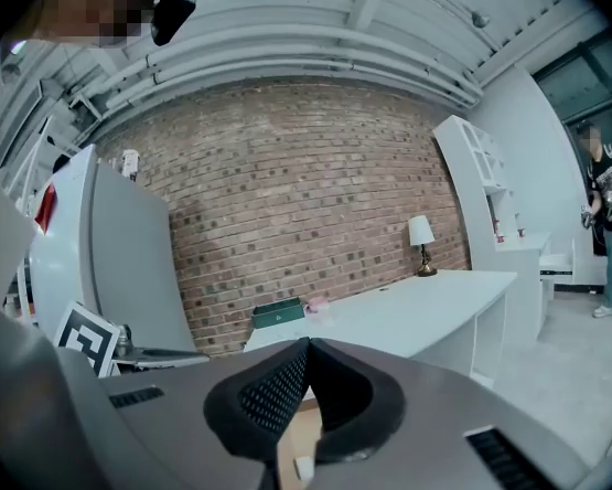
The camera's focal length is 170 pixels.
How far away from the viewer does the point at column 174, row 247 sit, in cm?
86
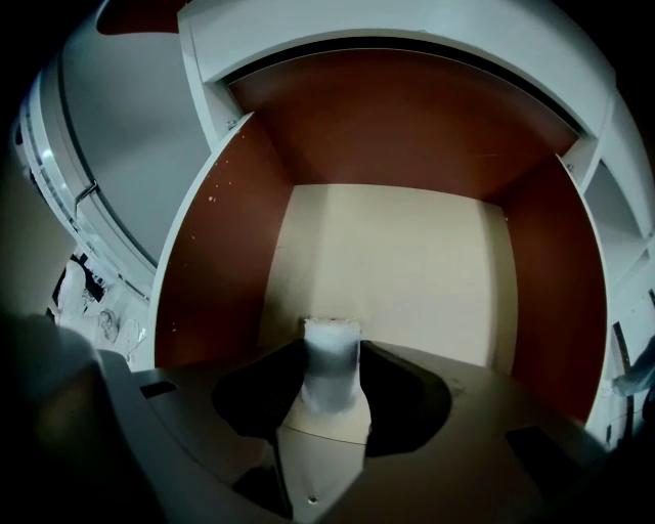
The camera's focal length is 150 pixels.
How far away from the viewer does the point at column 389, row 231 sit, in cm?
14
